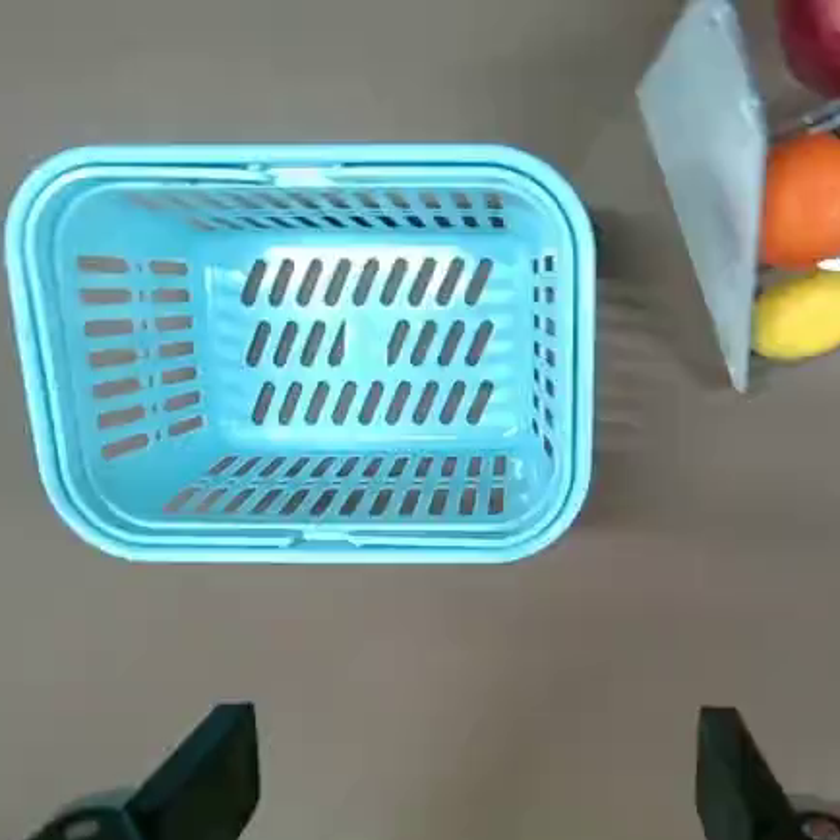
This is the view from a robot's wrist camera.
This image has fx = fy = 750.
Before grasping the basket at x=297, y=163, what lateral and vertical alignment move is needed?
0.116 meters left; 0.185 meters up
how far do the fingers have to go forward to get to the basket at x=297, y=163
0.267 meters
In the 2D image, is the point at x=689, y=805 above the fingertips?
no
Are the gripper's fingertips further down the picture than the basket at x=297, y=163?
yes
